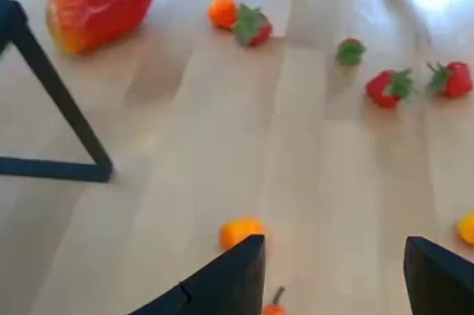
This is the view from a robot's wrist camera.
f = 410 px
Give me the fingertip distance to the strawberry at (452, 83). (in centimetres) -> 32.3 centimeters
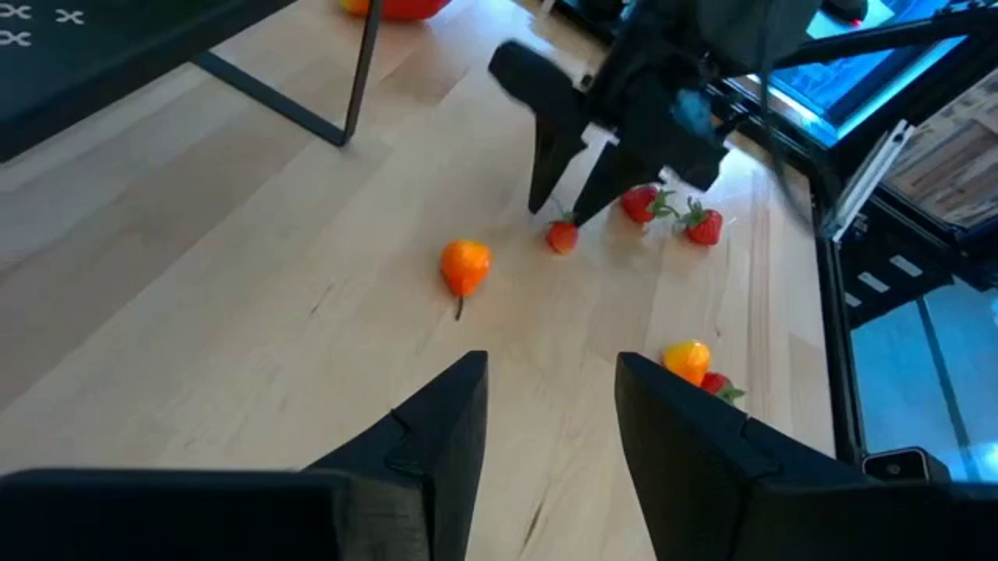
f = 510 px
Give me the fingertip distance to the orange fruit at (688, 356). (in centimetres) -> 27.6 centimeters
